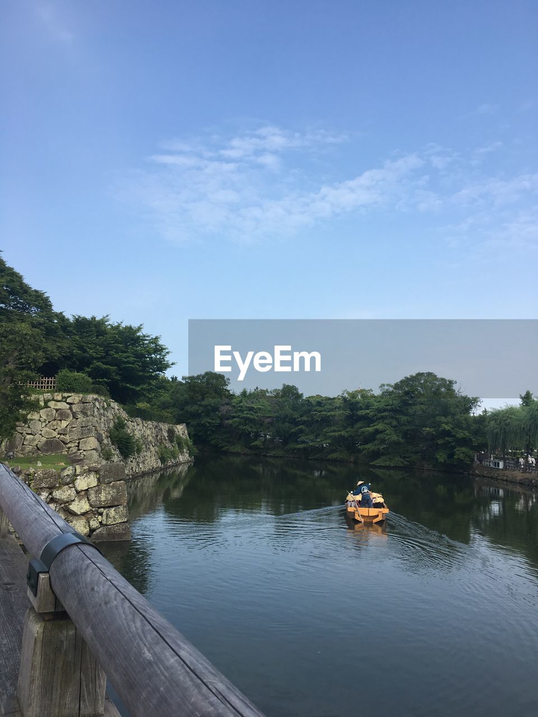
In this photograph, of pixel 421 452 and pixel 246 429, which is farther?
pixel 246 429

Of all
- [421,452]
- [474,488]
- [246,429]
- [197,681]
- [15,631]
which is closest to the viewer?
[197,681]

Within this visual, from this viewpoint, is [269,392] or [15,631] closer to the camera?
[15,631]

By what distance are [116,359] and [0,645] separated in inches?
1051

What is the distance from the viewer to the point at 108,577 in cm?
177

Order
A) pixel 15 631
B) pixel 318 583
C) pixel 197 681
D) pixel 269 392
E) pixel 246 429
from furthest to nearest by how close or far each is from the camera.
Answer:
pixel 269 392
pixel 246 429
pixel 318 583
pixel 15 631
pixel 197 681

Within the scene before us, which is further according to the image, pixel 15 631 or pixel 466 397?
pixel 466 397

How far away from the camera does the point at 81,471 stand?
40.2 ft

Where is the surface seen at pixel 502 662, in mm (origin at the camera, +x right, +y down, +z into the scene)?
(3213, 4193, 7508)

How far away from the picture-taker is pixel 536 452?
3525 cm

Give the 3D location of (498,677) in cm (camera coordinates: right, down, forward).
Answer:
(297, 413, 706)

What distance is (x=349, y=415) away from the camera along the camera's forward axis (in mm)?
50688

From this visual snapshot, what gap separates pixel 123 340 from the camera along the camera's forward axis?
29719 millimetres

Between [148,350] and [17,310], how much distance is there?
6847mm

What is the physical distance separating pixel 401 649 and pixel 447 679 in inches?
34.9

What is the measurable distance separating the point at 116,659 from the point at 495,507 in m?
23.8

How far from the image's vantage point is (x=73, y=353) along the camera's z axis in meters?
27.2

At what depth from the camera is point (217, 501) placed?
2038 centimetres

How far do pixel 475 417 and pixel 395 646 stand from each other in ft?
125

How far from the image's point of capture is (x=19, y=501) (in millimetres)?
2969

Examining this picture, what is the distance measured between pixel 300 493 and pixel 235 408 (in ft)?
109

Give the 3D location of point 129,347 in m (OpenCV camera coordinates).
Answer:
(-7.48, -0.62, 29.31)

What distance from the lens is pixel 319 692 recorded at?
6379 mm
